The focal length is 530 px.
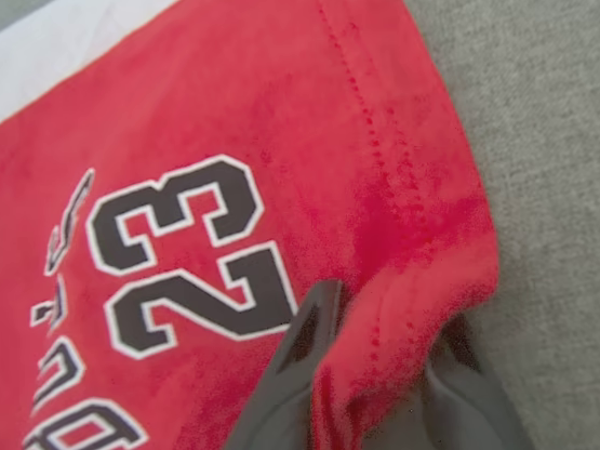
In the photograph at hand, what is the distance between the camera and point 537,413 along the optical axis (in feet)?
0.24

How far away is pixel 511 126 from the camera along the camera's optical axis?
0.09 m

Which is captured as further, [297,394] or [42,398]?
[42,398]

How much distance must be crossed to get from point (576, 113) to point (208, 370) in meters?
0.08

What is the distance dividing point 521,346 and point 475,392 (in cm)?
1.6

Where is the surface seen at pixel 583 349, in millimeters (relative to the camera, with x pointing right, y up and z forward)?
(42, -19, 74)

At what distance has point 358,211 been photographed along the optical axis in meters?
0.09

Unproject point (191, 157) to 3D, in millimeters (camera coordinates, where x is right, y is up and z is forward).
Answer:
(-19, 12, 99)

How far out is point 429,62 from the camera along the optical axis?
0.10 m

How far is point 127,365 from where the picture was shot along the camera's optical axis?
91mm

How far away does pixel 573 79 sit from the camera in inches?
3.49

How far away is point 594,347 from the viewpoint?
7.3 centimetres

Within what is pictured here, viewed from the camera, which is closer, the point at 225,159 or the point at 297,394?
the point at 297,394

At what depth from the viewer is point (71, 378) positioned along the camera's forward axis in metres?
0.09

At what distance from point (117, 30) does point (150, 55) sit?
15 mm

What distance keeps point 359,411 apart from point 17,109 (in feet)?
0.35

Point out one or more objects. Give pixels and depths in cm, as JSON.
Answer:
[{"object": "printed number", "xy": [254, 295], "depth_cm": 9.1}]
